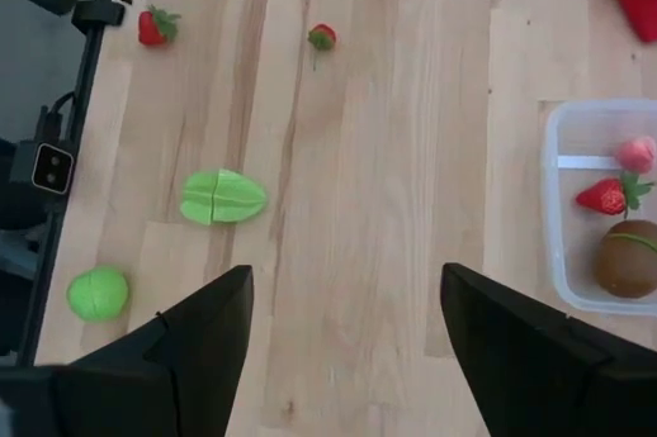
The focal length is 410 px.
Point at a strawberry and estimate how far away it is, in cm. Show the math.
Location: (606, 195)
Edges: (607, 214), (622, 172)
Size in the image = sqrt((622 - 607)^2 + (214 - 172)^2) = 45 px
Actual size ≈ 3.9 cm
Depth = focal length * actual size / size in the image = 410 * 3.9 / 45 = 35.5 cm
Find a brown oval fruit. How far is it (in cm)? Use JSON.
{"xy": [633, 260], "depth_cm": 31.6}
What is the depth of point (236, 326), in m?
0.09
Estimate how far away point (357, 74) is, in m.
0.42
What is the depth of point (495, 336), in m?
0.08
